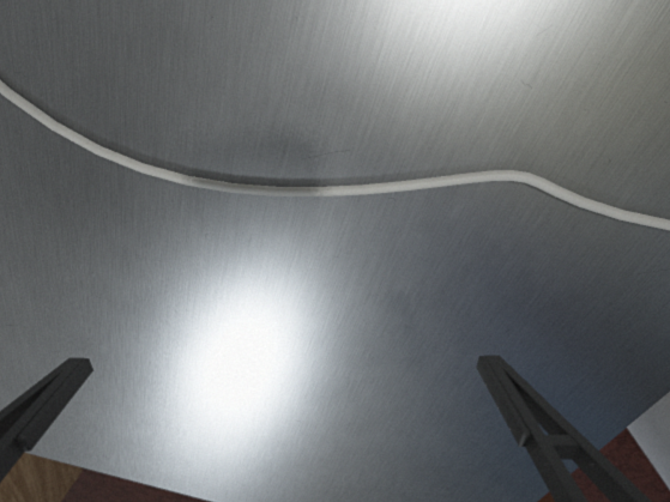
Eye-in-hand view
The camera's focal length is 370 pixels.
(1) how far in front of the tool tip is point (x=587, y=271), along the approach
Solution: 69 millimeters
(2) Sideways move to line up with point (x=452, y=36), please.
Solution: Right by 55 millimeters
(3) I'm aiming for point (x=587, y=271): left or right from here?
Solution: Right
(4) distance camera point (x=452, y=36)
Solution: 129 millimeters
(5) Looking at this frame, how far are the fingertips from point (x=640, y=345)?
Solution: 188 millimeters
